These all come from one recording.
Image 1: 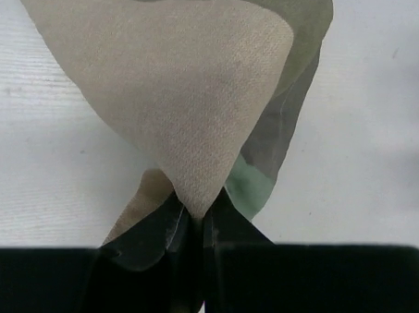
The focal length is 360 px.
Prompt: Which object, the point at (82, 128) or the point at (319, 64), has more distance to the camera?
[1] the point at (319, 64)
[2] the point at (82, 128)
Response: 1

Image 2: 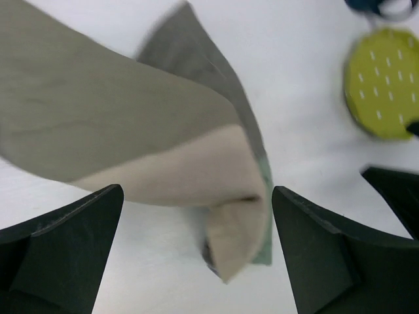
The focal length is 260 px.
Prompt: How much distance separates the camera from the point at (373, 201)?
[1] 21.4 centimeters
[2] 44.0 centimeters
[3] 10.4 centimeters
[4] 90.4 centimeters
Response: 2

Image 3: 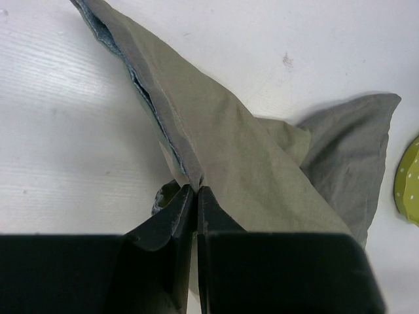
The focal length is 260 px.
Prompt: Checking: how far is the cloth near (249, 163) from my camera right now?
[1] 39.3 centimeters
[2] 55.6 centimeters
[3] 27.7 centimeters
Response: 3

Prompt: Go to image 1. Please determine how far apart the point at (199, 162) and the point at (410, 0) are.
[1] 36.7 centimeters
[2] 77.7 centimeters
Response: 1

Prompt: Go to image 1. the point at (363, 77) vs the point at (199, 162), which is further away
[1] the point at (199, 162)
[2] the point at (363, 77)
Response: 2

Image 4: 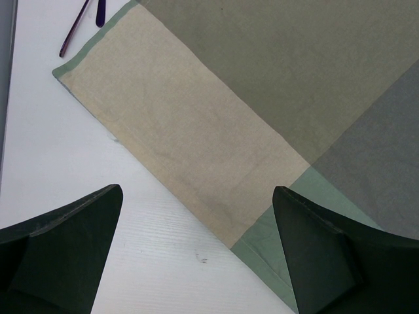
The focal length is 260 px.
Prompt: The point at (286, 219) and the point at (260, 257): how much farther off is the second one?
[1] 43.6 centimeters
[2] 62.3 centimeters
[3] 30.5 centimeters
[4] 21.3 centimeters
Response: 4

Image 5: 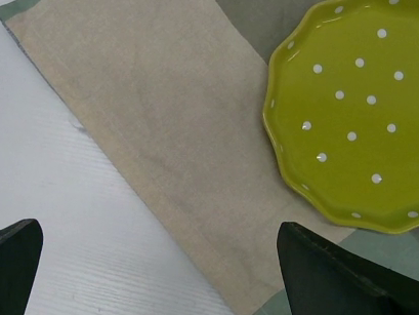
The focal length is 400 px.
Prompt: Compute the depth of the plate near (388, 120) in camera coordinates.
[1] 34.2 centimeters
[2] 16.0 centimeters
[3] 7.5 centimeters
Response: 1

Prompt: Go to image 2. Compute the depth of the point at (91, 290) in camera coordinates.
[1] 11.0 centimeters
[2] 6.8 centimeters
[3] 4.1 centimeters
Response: 1

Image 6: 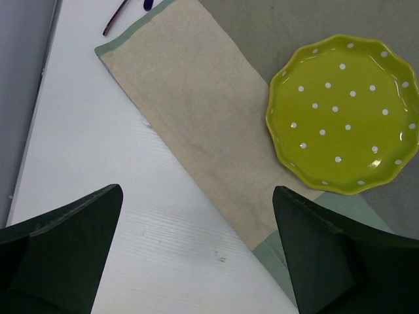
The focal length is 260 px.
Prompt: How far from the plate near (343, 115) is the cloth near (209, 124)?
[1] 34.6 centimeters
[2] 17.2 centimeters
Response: 2

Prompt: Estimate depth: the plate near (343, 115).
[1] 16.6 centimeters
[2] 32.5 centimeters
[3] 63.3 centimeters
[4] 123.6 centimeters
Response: 2

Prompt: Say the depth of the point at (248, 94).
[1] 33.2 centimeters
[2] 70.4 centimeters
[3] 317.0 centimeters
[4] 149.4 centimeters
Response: 1

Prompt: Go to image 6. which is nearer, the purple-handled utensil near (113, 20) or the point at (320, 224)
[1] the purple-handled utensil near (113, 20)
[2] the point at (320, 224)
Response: 2

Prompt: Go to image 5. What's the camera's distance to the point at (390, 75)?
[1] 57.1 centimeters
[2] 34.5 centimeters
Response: 2

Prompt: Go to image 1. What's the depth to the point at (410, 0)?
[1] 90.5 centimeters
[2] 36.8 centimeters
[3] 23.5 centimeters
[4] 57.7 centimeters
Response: 2

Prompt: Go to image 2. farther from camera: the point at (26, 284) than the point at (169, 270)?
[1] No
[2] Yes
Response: 1

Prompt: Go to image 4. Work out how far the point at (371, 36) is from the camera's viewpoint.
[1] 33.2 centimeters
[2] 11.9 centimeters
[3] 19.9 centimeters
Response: 1

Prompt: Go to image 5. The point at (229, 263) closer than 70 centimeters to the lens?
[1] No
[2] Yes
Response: 2

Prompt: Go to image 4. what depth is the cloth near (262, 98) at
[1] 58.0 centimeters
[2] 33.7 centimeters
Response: 2

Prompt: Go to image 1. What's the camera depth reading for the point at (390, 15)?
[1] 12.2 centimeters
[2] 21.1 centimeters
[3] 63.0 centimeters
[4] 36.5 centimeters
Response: 4

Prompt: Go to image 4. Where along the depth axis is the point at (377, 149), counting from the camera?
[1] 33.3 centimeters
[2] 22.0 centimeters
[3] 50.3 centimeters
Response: 1

